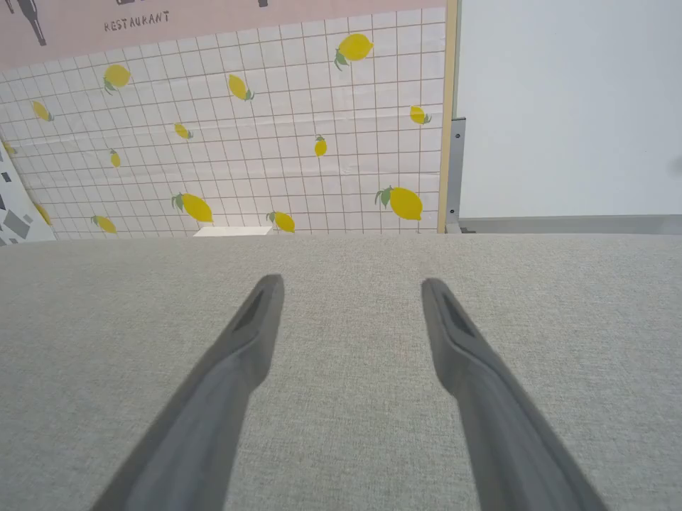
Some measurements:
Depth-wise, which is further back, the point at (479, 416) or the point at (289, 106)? The more distant is the point at (289, 106).
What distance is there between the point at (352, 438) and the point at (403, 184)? It's about 75 cm.
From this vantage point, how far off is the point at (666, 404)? Approximately 18 cm.
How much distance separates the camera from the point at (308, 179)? 90 cm or so.
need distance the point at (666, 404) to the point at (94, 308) I get 42 cm.
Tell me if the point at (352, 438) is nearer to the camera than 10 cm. No.
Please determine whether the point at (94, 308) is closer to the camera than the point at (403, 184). Yes.
